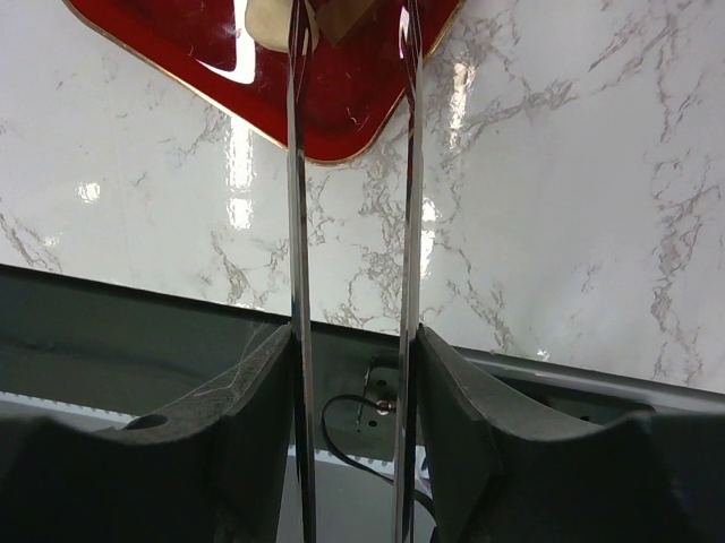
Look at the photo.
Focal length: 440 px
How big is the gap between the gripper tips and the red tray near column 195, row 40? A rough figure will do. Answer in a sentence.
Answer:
Right now, the red tray near column 195, row 40 is 17 centimeters from the gripper tips.
